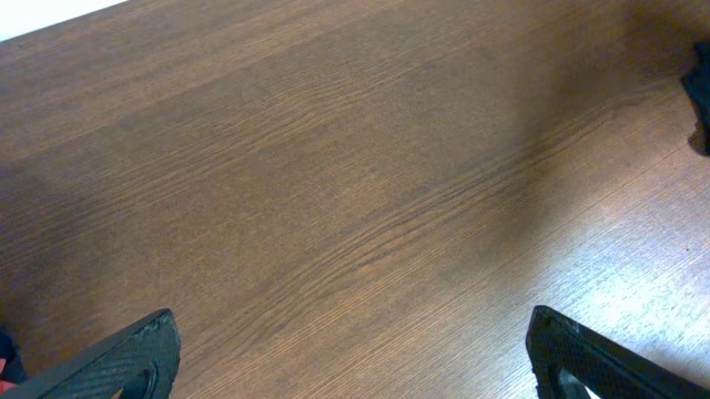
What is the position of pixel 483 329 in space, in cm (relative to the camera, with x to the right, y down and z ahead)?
(12.5, 12.7, 35.3)

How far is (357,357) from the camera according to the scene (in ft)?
1.093

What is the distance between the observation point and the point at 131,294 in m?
0.328

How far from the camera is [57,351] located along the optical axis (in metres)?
0.307

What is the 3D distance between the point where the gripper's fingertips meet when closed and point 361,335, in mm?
261

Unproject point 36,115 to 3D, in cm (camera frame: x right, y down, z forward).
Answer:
(-33.1, -8.8, 36.9)

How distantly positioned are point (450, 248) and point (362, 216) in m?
0.098

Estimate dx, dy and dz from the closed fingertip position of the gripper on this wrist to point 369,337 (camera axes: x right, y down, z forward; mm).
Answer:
(14, 96, 244)

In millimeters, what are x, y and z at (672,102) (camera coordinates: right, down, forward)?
(417, -129, 470)

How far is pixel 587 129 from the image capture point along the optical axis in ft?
1.450

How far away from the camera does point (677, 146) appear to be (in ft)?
1.472

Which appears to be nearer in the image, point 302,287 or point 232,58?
point 302,287

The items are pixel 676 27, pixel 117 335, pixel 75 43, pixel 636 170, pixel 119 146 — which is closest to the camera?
pixel 117 335

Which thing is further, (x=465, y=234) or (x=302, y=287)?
(x=465, y=234)

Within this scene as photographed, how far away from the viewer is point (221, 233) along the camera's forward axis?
354mm

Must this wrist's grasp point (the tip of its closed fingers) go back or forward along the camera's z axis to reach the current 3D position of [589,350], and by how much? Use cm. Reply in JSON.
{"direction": "back", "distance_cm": 2.4}

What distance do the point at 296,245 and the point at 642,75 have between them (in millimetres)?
507

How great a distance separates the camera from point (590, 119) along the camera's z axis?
446mm

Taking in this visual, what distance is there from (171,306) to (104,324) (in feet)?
0.187

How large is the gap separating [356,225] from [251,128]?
15.6cm

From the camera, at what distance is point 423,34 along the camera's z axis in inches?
18.01

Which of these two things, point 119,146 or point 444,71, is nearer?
point 119,146

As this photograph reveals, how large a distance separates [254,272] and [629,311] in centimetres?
39.0

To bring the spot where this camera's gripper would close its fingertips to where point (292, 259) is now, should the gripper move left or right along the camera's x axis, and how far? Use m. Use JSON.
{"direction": "left", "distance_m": 0.062}

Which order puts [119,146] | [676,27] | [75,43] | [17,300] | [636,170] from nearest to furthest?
[17,300] → [119,146] → [75,43] → [636,170] → [676,27]

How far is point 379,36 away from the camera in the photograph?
44.9cm

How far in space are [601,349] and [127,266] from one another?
37.5cm
